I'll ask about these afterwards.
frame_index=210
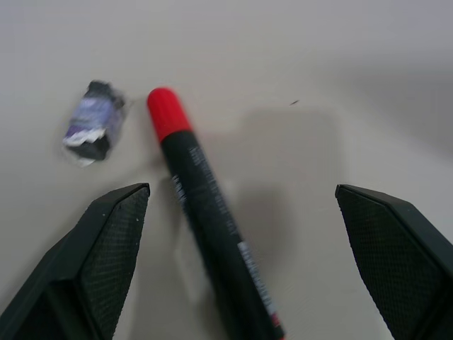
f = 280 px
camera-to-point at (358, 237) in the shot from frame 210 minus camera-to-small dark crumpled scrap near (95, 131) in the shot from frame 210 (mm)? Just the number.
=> -31
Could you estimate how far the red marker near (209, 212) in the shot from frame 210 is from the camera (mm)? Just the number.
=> 104
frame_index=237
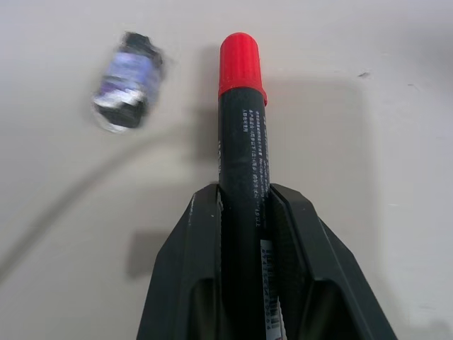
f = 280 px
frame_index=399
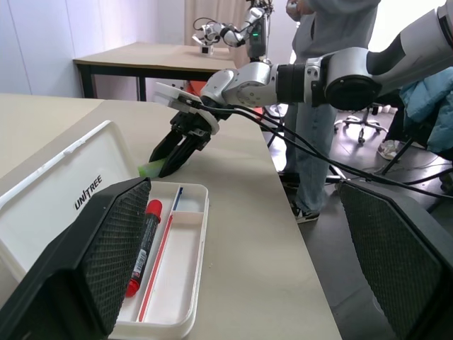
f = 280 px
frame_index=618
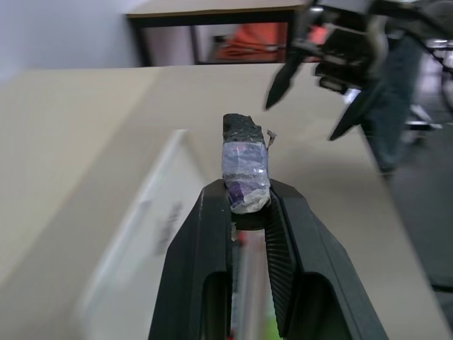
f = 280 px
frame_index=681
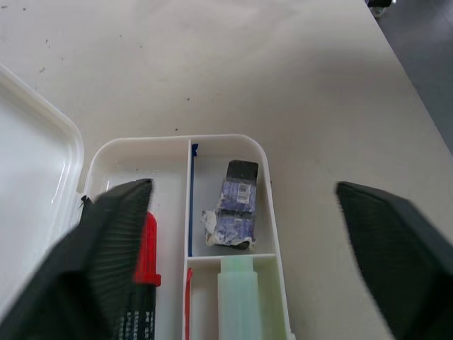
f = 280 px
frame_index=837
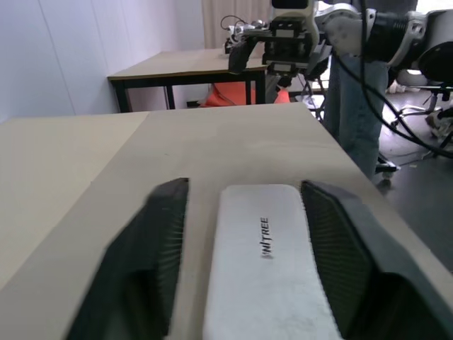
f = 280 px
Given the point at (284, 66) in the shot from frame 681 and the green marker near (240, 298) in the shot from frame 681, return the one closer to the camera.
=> green marker near (240, 298) in the shot from frame 681
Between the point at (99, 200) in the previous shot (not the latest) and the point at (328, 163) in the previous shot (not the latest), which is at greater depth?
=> point at (328, 163) in the previous shot (not the latest)
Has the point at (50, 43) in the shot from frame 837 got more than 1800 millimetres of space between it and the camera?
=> nope
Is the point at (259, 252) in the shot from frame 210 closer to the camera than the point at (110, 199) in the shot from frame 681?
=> nope
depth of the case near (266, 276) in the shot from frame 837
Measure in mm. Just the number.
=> 199
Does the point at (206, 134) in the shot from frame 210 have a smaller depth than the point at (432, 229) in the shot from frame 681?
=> nope
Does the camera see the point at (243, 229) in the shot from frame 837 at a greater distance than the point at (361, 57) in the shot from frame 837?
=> nope
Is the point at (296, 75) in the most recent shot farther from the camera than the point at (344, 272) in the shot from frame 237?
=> yep
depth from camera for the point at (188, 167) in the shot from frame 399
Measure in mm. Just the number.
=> 423
